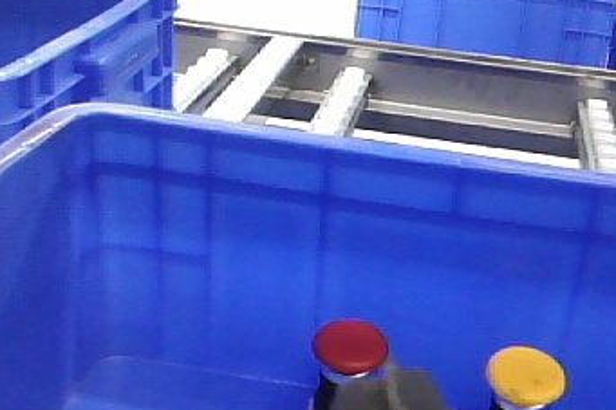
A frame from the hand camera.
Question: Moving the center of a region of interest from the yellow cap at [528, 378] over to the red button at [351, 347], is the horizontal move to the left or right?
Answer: Left

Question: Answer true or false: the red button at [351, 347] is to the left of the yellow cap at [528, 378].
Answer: True

